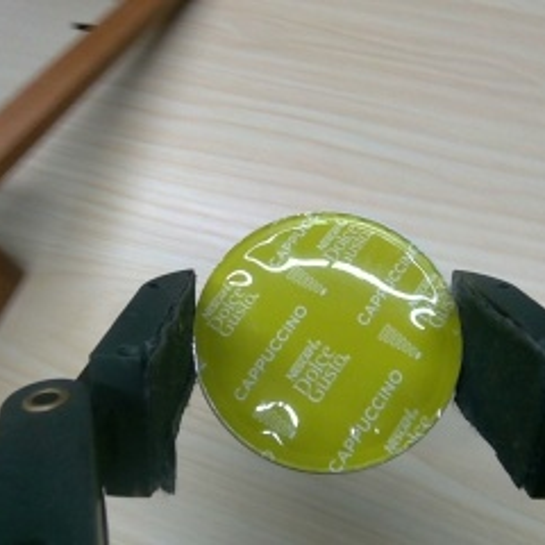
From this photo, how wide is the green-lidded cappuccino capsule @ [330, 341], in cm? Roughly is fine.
I'd say 5 centimetres.
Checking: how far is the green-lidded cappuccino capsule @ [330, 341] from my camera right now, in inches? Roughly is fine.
It's about 3 inches away.
